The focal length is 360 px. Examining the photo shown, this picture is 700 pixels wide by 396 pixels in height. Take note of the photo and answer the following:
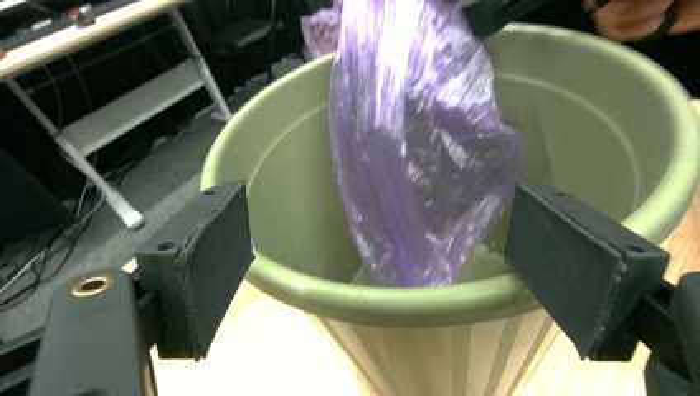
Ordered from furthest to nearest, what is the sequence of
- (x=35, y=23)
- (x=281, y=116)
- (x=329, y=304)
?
(x=35, y=23)
(x=281, y=116)
(x=329, y=304)

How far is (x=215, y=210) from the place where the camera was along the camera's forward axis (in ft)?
0.273

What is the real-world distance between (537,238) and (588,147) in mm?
144

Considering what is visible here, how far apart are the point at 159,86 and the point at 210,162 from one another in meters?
1.946

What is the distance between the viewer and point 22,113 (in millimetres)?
1439

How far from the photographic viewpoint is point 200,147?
194.8cm

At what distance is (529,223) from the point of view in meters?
0.090

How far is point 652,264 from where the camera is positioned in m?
0.064

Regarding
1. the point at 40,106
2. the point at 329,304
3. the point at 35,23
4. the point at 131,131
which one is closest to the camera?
the point at 329,304

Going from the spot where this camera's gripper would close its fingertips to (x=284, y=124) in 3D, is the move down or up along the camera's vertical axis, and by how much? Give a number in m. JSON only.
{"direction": "up", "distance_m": 0.052}

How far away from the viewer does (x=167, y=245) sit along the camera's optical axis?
69 millimetres

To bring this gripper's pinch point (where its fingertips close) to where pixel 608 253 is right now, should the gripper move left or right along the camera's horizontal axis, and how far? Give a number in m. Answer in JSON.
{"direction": "right", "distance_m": 0.039}

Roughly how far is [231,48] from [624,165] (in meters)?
1.899

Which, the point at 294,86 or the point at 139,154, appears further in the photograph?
the point at 139,154

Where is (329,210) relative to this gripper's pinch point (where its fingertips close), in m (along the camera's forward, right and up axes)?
(0.158, -0.025, -0.007)

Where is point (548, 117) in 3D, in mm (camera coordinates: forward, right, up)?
(219, 122, 49)

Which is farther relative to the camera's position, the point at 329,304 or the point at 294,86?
the point at 294,86

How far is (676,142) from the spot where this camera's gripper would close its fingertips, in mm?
109

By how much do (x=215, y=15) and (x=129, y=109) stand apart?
72.1cm

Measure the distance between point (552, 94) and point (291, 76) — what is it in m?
0.164

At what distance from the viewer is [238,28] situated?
1891mm

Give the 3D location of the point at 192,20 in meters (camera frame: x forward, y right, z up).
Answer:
(1.907, -0.845, 0.953)

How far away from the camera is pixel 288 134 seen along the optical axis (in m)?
0.244

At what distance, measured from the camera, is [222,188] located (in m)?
0.096

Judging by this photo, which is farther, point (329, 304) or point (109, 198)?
point (109, 198)

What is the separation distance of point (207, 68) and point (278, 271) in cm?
209.1

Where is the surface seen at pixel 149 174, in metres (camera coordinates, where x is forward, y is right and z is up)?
(1.862, -1.047, 0.127)
